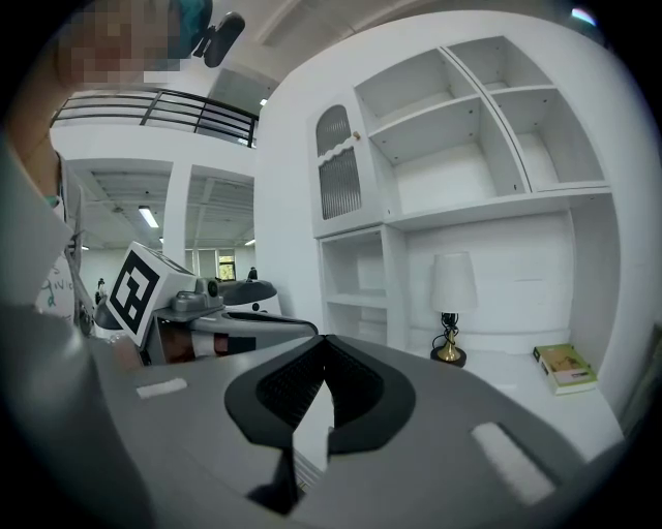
Depth of the point at column 393, row 332 from the viewer?
1. 75 cm
2. 27 cm
3. 45 cm
Answer: 3.
Estimate the distance between the camera and the point at column 218, row 309.
1. 15 cm
2. 9 cm
3. 40 cm
4. 25 cm
Answer: 1.
Give me the depth of the point at column 381, row 321.
1. 71 cm
2. 41 cm
Answer: 1.
